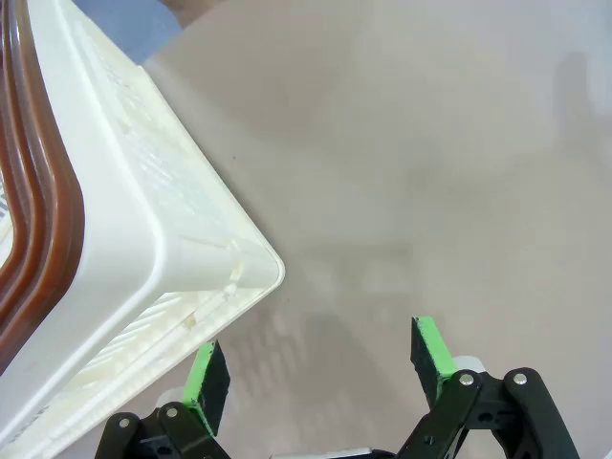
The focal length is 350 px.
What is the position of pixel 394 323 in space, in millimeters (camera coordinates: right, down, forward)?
(66, 62, 235)

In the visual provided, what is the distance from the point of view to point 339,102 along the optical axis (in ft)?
0.869

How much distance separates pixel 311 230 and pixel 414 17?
0.769 ft

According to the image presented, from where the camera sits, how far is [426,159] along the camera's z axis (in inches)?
9.97

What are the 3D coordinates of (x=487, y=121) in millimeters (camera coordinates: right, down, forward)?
(159, -98, 256)

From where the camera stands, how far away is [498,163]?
9.84 inches

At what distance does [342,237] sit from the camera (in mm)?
247

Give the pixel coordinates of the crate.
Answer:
(143, 220)

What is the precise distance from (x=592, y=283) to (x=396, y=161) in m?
0.211

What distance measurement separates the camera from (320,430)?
0.225 meters

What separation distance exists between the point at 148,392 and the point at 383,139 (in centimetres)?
26.8

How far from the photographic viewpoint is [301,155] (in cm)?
25.9

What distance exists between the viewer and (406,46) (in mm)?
272

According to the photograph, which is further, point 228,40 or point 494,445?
point 228,40

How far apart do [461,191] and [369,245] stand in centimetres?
8.5

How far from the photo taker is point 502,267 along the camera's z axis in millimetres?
236
